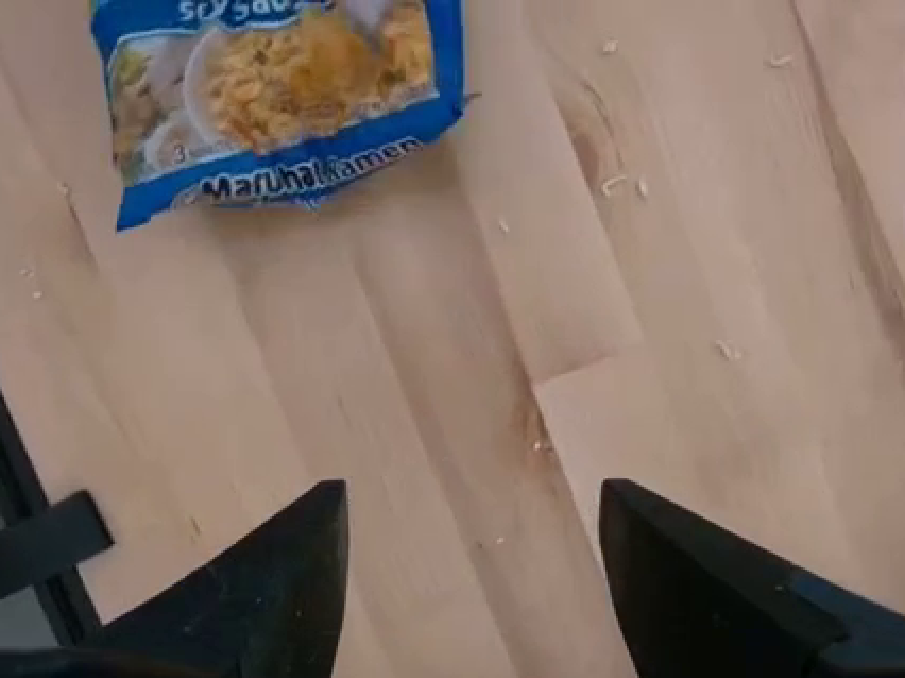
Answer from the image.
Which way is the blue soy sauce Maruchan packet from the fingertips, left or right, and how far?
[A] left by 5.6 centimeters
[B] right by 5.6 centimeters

[A] left by 5.6 centimeters

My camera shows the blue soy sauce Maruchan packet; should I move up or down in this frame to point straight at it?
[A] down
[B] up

[B] up

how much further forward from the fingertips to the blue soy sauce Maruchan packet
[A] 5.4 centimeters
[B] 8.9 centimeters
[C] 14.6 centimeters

[C] 14.6 centimeters

